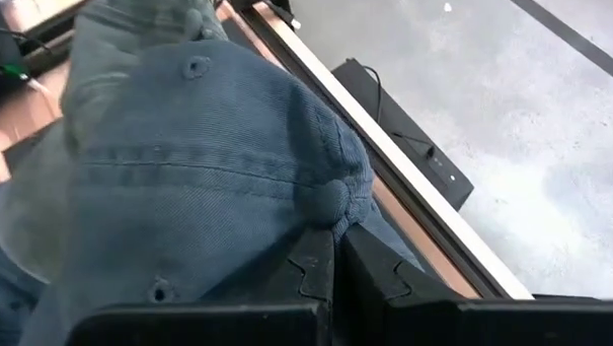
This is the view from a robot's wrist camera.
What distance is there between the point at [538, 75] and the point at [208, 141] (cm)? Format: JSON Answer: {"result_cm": 165}
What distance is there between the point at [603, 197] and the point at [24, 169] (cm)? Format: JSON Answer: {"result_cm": 157}
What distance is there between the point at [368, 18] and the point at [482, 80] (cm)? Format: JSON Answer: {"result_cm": 58}
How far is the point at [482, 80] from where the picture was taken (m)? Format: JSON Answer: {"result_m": 1.37}
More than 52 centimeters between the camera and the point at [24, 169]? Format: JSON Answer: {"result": false}
